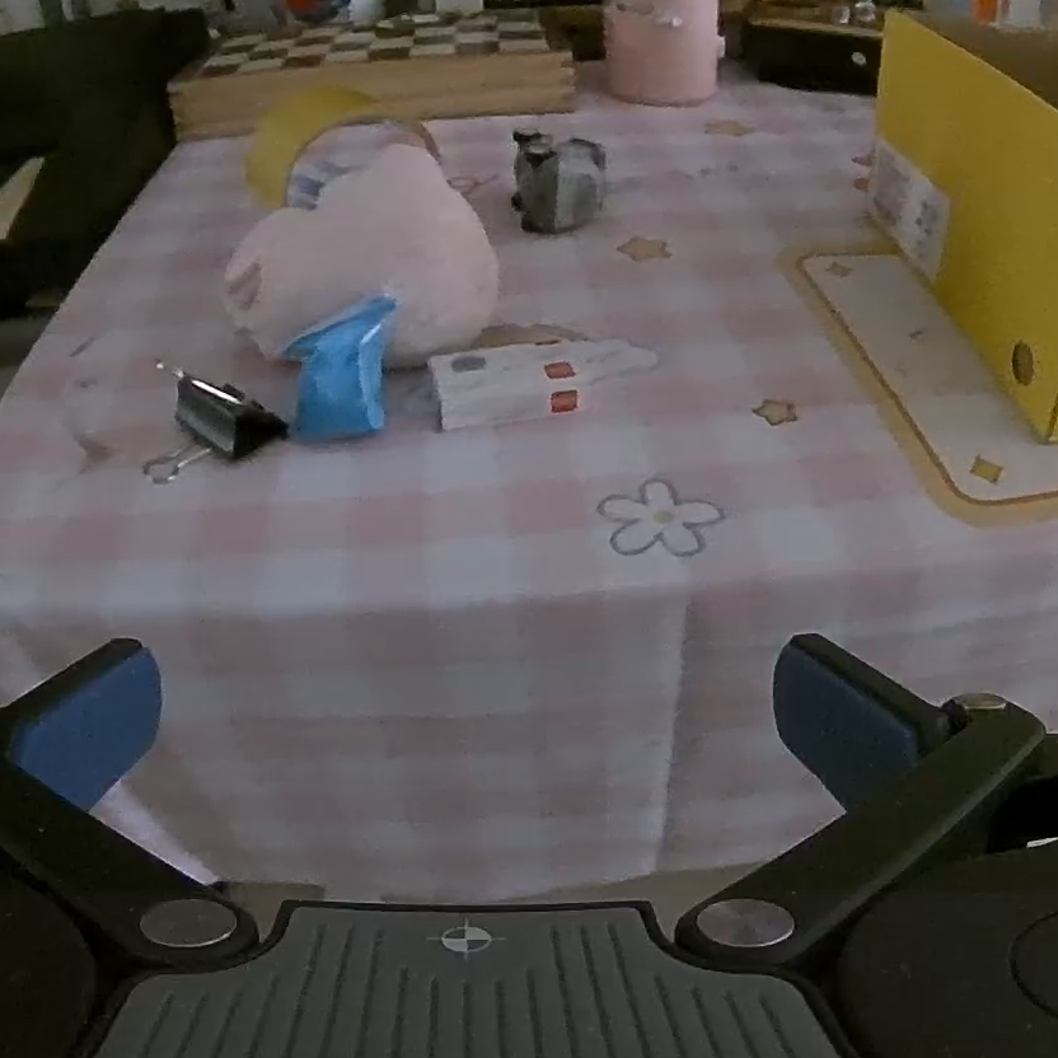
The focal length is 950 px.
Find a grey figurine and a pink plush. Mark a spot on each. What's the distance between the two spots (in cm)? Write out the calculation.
Grey figurine: at (557, 176), depth ~ 45.4 cm
Pink plush: at (366, 271), depth ~ 34.0 cm
Gap in the image plane ~ 10.3 cm
Depth gap = 45.4 - 34.0 = 11.4 cm
Total distance = sqrt(gap in the image plane**2 + depth gap**2) = sqrt(10.3**2 + 11.4**2) = 15.4 cm
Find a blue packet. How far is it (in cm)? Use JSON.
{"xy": [341, 379], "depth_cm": 33.3}
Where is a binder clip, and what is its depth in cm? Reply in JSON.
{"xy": [220, 417], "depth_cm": 33.7}
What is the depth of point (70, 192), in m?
0.540
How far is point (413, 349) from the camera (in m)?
0.358
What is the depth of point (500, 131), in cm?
60.9
